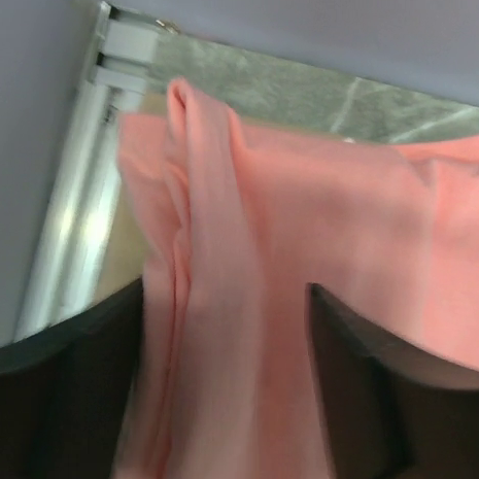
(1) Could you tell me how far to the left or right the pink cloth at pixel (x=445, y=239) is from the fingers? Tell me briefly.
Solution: Looks like 9.2 cm to the right.
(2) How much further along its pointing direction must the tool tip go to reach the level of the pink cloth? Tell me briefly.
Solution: Roughly 3.0 cm.
